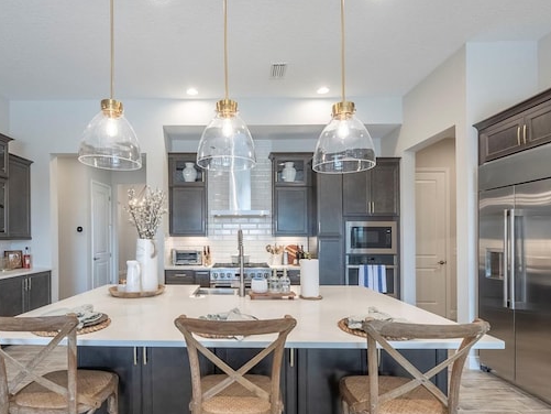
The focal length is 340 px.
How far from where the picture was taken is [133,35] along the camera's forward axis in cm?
311

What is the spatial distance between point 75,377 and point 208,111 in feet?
12.6

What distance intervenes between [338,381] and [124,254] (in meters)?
6.84

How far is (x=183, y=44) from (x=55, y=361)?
135 inches

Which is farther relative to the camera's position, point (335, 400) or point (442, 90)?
point (442, 90)

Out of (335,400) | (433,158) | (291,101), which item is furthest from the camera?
(433,158)

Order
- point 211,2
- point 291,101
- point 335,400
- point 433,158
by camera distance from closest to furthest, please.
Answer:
point 335,400
point 211,2
point 291,101
point 433,158

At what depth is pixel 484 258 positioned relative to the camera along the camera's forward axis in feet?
10.9

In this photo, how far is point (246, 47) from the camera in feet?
11.2

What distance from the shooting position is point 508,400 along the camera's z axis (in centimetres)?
286

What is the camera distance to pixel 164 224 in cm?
469

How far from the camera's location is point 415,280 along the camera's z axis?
4976 millimetres

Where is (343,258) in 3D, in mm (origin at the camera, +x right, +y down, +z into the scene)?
(926, 709, 4796)

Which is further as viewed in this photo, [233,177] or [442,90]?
[233,177]

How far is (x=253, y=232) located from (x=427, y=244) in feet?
9.15

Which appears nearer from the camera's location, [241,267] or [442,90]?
[241,267]

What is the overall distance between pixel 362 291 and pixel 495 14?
2.63 m

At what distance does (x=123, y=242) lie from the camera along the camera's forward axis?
747cm

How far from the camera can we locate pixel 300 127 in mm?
4891

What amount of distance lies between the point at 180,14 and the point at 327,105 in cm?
245

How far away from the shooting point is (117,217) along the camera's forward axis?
7016 mm

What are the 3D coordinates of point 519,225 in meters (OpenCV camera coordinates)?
(1.98, 0.15, 2.95)

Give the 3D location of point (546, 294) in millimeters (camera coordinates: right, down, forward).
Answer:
(2039, 666, 2745)
